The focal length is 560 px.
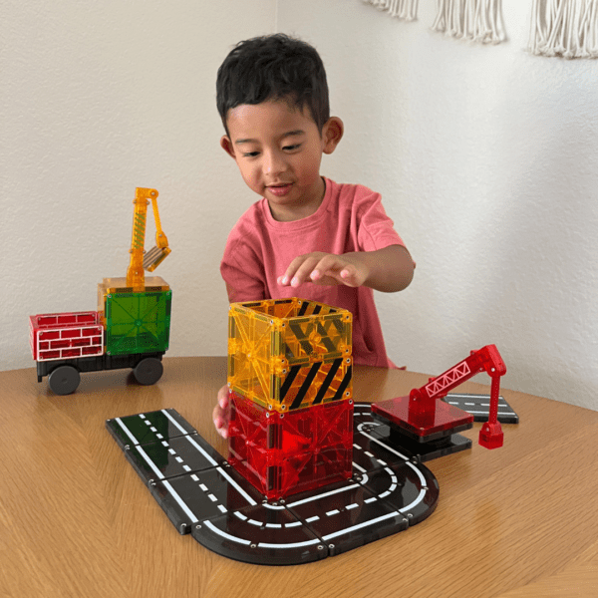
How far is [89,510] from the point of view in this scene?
0.50 metres

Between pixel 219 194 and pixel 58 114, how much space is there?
0.38 metres

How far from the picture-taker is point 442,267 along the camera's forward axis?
3.72 feet

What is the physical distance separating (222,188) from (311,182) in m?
0.55

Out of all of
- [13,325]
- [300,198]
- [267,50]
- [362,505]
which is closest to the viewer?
[362,505]

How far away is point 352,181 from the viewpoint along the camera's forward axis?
1266mm

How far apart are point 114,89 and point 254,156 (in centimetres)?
54

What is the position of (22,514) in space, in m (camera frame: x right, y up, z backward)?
(-0.24, -0.19, -0.49)

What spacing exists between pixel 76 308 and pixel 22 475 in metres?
0.63

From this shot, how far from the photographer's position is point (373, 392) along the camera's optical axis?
81cm

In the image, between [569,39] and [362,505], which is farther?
[569,39]

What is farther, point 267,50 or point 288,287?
point 288,287

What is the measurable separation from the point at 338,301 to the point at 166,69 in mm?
645

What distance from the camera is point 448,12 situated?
1.02m

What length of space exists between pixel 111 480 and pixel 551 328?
0.77m

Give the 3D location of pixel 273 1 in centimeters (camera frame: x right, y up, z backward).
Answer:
(-6, 71, -133)

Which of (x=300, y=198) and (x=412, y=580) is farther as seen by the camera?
(x=300, y=198)

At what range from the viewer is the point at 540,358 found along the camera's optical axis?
1.00 m

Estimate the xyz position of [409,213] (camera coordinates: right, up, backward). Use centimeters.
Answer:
(23, 18, -117)

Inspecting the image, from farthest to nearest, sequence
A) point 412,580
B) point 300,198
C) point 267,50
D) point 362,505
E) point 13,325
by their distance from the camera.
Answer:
point 13,325 > point 300,198 > point 267,50 > point 362,505 > point 412,580

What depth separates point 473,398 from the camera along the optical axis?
78 centimetres

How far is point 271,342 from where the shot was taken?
499 mm

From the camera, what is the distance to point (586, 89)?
88 cm
